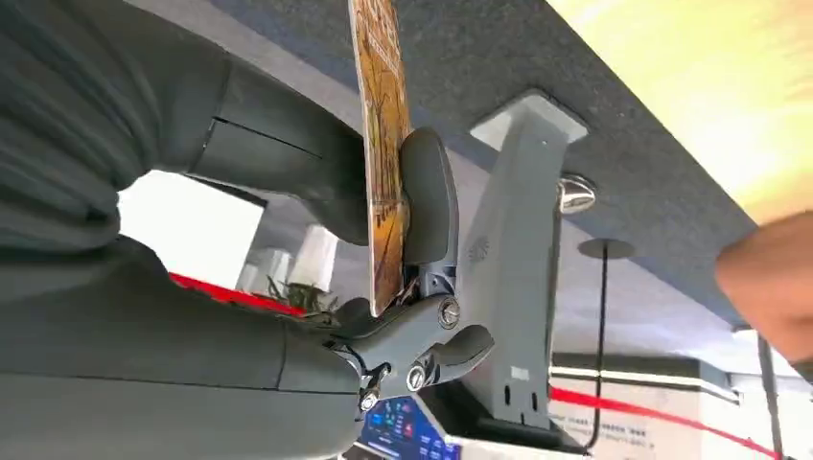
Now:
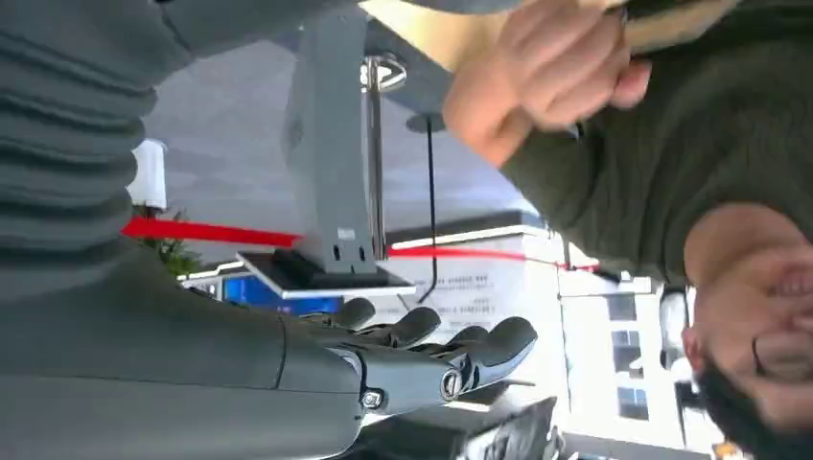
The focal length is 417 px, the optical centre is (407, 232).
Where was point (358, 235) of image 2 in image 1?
[532, 377]
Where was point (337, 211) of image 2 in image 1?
[513, 344]
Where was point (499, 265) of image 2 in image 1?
[664, 423]
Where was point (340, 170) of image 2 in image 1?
[522, 298]
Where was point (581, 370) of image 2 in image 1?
out of view
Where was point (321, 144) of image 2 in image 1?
[506, 267]
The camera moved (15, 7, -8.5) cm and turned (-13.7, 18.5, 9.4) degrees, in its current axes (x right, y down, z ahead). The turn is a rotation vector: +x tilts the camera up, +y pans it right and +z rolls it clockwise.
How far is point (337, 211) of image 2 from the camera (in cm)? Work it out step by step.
In image 1: (513, 344)
Lens distortion: small
Without the rotation = (513, 344) rotated by (13.7, -18.5, -9.4) degrees = (383, 233)
Disparity in x = 383 - 337 = 46 px
Pixels from centre = 383 - 407 = -24 px
Depth = (focal length · move right - pixels from centre · move ahead) / disparity = (417 · 15 - (-24) · (-8.5)) / 46 = (6255 - 204) / 46 = 6051 / 46 = 131.5 cm
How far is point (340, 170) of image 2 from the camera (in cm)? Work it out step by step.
In image 1: (522, 298)
Lens distortion: small
Without the rotation = (522, 298) rotated by (13.7, -18.5, -9.4) degrees = (385, 189)
Disparity in x = 385 - 340 = 45 px
Pixels from centre = 385 - 407 = -22 px
Depth = (focal length · move right - pixels from centre · move ahead) / disparity = (417 · 15 - (-22) · (-8.5)) / 45 = (6255 - 187) / 45 = 6068 / 45 = 134.8 cm
